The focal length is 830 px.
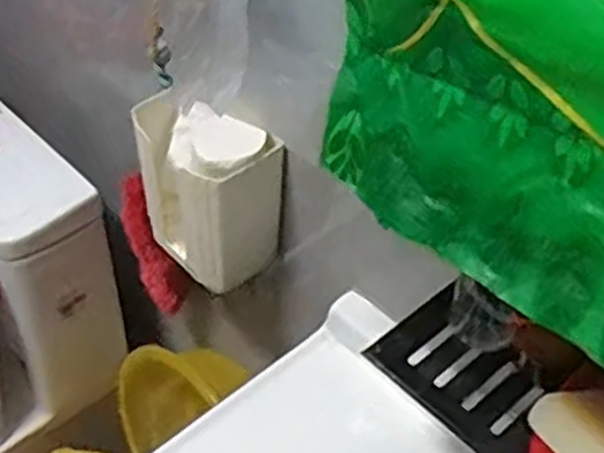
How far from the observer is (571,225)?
0.36m

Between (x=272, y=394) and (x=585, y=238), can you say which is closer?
(x=585, y=238)

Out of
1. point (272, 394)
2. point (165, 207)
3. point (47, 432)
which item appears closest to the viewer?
point (272, 394)

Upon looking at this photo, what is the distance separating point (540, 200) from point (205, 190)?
1.356 feet

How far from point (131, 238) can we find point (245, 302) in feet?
0.75

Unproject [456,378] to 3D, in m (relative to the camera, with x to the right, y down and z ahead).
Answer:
(0.105, 0.105, 0.605)

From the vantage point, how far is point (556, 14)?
31.6 cm

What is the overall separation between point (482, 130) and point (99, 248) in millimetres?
736

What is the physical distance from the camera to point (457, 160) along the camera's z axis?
39.1cm

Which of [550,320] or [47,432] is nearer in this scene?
[550,320]

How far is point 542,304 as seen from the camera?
0.39 meters

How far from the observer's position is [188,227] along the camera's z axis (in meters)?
0.80

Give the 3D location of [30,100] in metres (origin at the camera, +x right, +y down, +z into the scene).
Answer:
(-0.399, -0.185, 1.181)

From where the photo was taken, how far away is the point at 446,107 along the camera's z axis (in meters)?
0.39

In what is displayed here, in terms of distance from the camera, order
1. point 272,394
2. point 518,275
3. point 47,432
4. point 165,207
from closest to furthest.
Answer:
point 518,275 < point 272,394 < point 165,207 < point 47,432

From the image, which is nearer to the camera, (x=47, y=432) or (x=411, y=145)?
(x=411, y=145)

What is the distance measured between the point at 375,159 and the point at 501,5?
0.375 ft

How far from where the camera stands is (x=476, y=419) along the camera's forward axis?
1.928 ft

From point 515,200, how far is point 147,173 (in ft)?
1.72

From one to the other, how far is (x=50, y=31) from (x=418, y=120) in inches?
34.62

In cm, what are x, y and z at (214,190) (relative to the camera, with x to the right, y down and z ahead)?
(-7.8, -3.2, 72.8)

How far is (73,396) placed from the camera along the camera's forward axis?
45.64 inches

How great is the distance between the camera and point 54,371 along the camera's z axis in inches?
43.38
